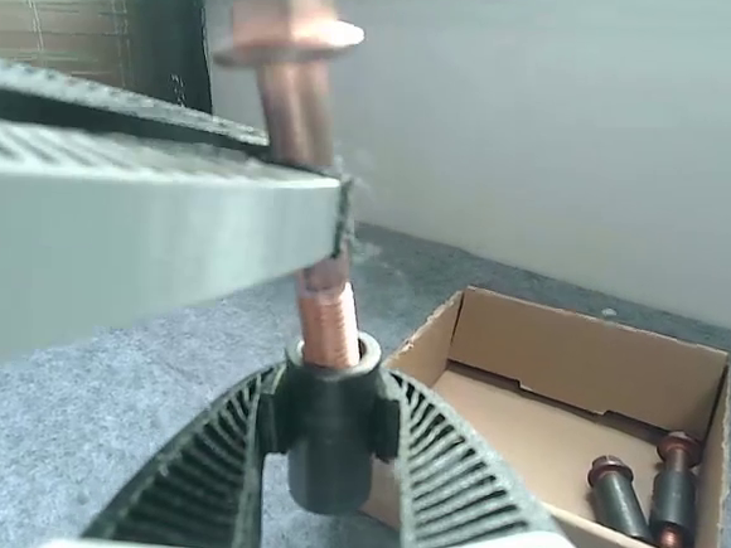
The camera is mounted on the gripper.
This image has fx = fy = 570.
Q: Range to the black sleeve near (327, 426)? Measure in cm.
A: Approx. 10.4 centimeters.
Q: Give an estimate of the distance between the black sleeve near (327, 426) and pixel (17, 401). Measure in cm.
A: Approx. 32.5 centimeters.
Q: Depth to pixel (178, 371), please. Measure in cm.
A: Approx. 37.8 centimeters.
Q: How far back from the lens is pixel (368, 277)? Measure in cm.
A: Approx. 50.6 centimeters.
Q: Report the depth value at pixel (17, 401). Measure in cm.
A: Approx. 35.0 centimeters.
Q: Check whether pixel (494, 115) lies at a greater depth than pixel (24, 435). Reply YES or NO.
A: YES.
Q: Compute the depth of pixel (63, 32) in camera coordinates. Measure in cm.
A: Approx. 59.8 centimeters.
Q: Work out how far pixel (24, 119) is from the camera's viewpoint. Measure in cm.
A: Approx. 8.8 centimeters.
